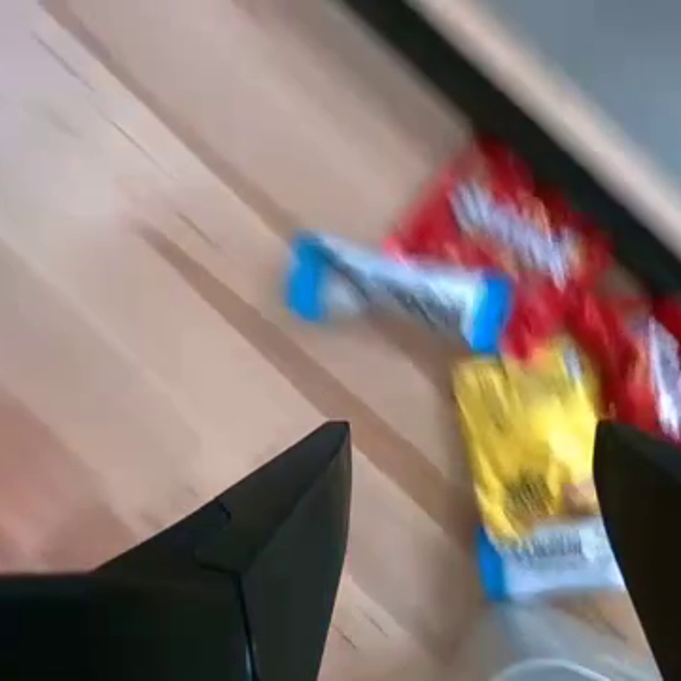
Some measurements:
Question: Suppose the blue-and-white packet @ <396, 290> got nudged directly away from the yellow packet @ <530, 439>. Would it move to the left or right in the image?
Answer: left

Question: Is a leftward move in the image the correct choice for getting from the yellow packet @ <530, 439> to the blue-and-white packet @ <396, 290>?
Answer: yes

